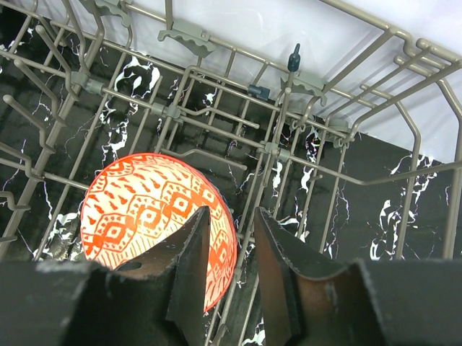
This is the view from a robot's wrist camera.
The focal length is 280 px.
Prompt: To tow the dish rack at <424, 58> toward the nearer side edge of the picture, do you pull it right?
Response: yes

Prompt: To slide the red bowl at <127, 208> to the horizontal centre of the photo, which way should it move, left or right?
Response: right

Prompt: If only the right half of the picture were blacked out, would the red bowl at <127, 208> be mostly blacked out too?
Response: no

